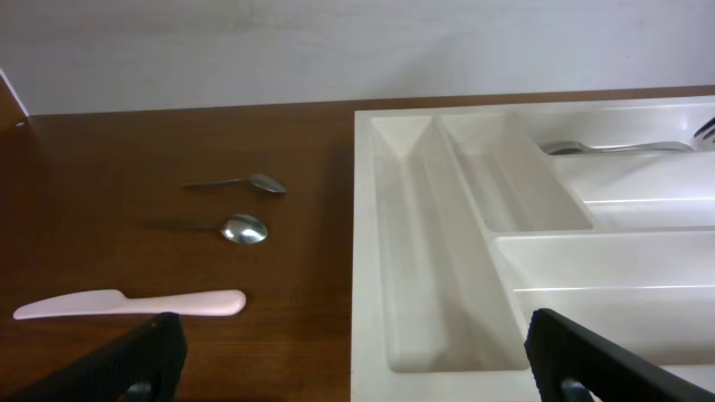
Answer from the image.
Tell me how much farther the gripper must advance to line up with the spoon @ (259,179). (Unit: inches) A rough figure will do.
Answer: 12 in
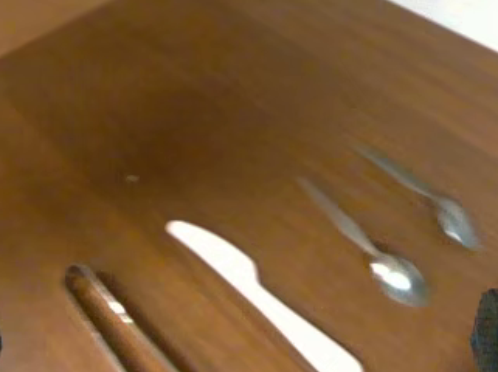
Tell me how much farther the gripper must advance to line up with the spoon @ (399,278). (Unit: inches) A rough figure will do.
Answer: 9 in
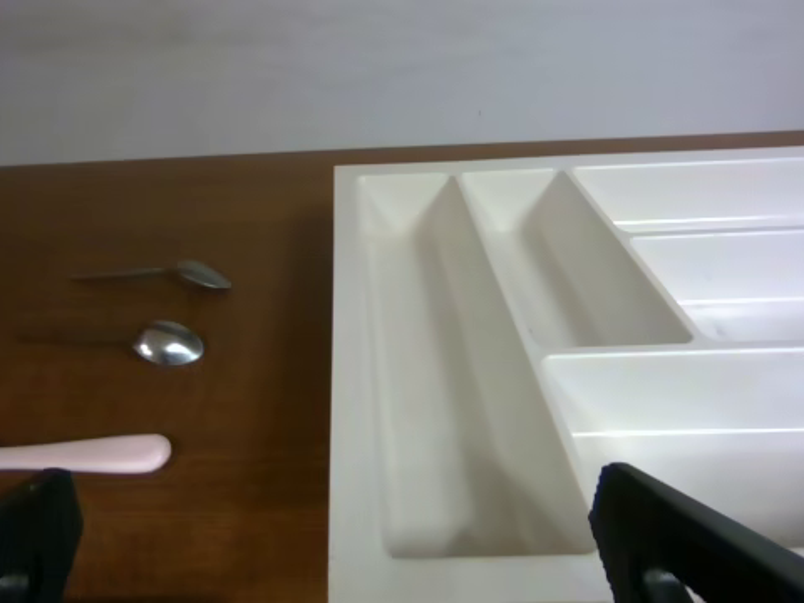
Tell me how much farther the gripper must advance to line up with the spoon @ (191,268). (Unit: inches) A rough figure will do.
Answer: 12 in
